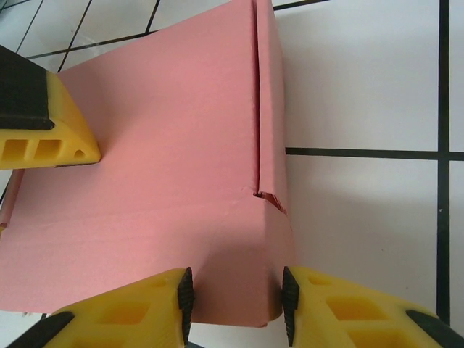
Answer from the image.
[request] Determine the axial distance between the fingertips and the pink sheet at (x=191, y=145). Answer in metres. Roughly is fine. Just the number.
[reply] 0.04
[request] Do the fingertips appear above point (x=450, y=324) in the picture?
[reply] yes
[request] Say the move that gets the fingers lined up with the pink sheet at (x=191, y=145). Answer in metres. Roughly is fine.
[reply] left by 0.02, up by 0.03
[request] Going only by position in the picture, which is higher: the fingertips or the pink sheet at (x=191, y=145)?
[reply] the pink sheet at (x=191, y=145)
